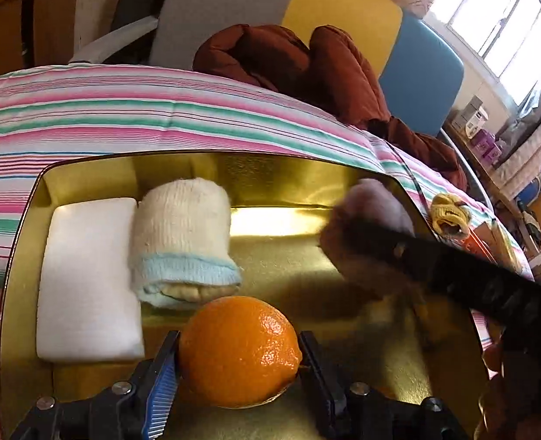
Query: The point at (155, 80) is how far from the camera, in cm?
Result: 30.1 cm
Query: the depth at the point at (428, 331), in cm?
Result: 18.4 cm
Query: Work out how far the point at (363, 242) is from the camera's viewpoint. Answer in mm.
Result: 134 mm
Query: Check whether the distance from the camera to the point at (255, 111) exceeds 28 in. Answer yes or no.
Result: no
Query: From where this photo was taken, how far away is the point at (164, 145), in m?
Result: 0.223 m
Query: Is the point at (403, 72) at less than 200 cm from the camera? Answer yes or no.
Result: yes
